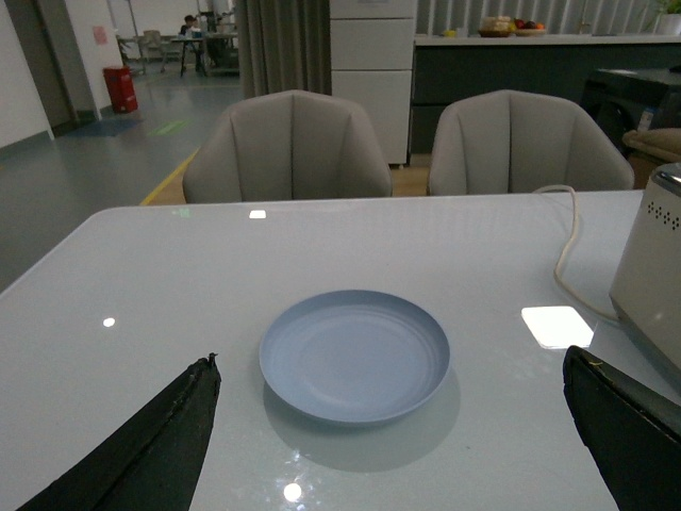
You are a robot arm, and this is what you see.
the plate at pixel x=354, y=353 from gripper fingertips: 0.377 metres
